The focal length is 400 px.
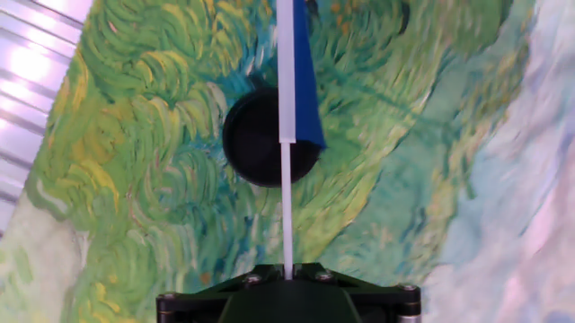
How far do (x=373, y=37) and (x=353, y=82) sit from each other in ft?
0.18

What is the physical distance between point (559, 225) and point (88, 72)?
565mm

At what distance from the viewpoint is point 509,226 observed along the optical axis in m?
0.48

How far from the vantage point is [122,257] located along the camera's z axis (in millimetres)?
434

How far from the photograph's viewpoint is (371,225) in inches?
18.20

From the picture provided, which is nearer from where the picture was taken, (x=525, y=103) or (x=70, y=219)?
(x=70, y=219)

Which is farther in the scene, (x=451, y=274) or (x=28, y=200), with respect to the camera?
(x=451, y=274)

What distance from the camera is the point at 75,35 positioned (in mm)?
424

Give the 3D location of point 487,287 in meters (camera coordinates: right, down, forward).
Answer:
(0.232, 0.142, 0.481)

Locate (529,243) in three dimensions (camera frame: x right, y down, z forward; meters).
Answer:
(0.284, 0.091, 0.486)

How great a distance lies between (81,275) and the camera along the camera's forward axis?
43.1 centimetres

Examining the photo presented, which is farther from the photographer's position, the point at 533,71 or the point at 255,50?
the point at 533,71

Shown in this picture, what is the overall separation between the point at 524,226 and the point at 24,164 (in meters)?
0.56

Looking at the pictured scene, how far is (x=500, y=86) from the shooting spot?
474 mm

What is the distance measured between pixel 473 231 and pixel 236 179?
0.28 m

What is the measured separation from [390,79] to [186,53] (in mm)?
227

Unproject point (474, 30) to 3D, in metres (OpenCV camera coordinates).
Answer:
(0.211, -0.157, 0.469)

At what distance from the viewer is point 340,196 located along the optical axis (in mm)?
458

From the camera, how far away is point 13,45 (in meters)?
0.42

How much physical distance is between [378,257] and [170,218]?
0.24 m

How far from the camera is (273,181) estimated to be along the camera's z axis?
0.36 m
